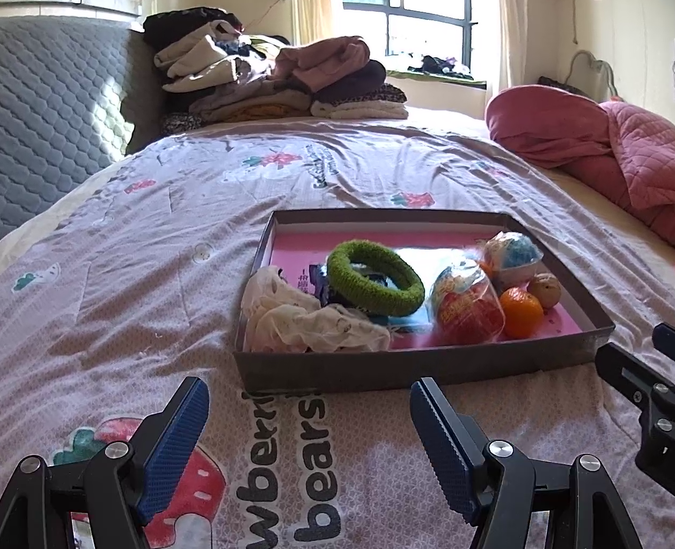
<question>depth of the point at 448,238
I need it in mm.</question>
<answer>Roughly 380 millimeters from the viewpoint.</answer>
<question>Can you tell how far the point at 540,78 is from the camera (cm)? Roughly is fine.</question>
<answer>I'd estimate 235 centimeters.</answer>
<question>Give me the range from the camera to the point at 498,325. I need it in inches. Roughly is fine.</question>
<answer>Roughly 8 inches from the viewpoint.</answer>
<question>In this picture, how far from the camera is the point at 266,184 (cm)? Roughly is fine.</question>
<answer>51 centimeters.</answer>
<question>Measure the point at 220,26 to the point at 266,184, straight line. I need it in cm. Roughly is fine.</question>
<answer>roughly 111 centimeters</answer>
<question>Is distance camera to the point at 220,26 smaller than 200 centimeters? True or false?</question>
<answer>true</answer>
